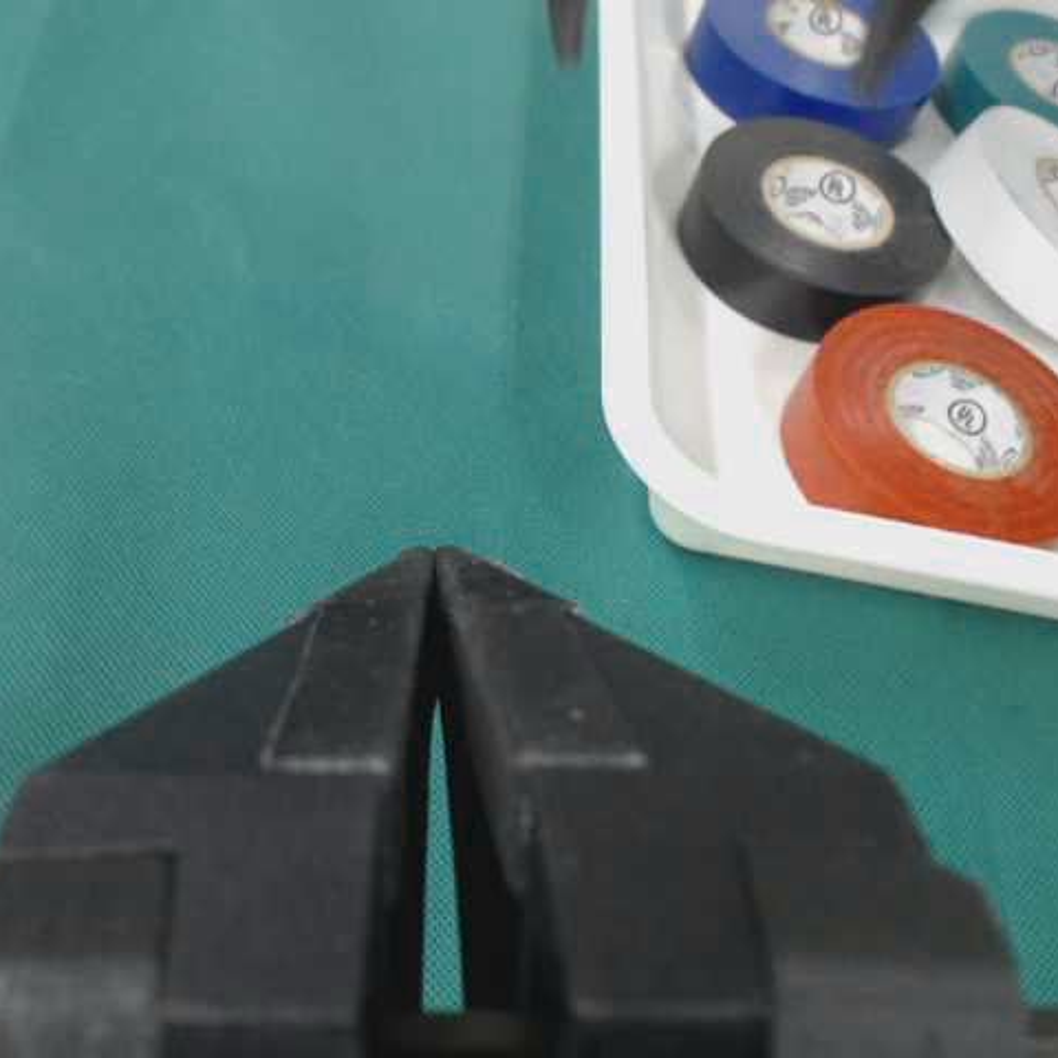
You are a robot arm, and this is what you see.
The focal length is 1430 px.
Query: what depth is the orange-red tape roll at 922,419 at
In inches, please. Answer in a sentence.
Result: Looking through the camera, the orange-red tape roll at 922,419 is about 12.1 inches away.
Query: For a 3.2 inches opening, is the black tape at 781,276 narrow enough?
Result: yes
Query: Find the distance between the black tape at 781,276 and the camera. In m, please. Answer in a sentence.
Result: Looking through the camera, the black tape at 781,276 is about 0.339 meters away.
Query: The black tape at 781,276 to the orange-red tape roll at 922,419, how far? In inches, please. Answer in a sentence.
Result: The 3D distance between the black tape at 781,276 and the orange-red tape roll at 922,419 comes to 2.1 inches.
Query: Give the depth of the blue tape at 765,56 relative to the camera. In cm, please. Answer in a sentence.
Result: The z-distance from the camera to the blue tape at 765,56 is 38.4 centimeters.
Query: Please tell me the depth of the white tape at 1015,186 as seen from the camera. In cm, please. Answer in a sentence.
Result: The camera sees the white tape at 1015,186 at a depth of 34.4 centimeters.
